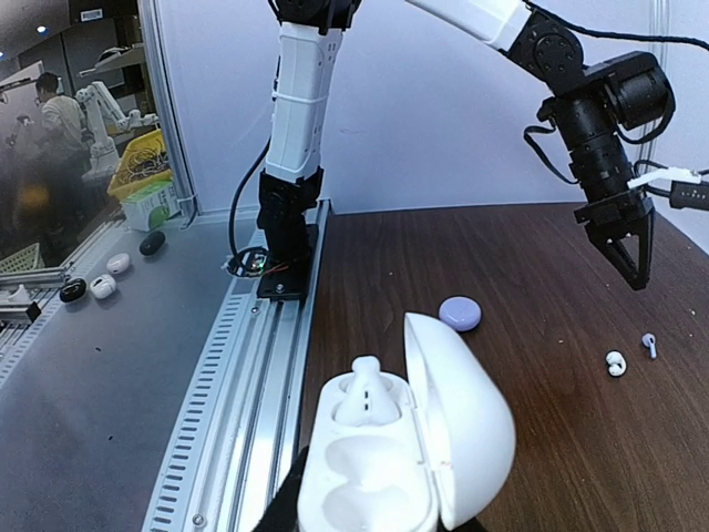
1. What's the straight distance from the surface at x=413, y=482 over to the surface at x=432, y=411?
15 millimetres.
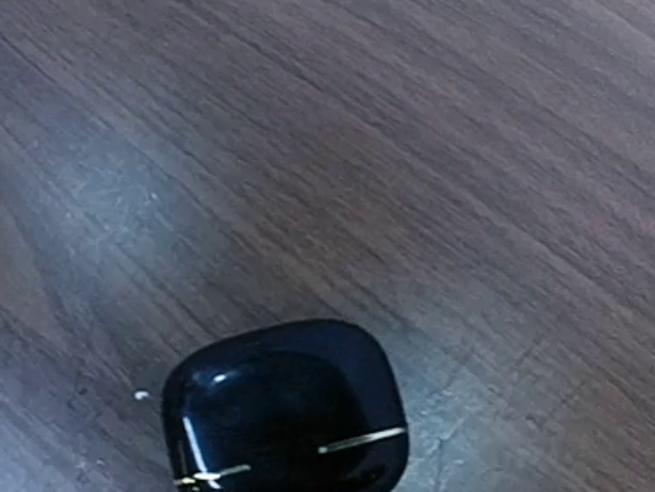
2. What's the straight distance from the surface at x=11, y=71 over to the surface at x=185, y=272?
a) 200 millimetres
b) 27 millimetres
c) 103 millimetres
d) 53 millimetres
c
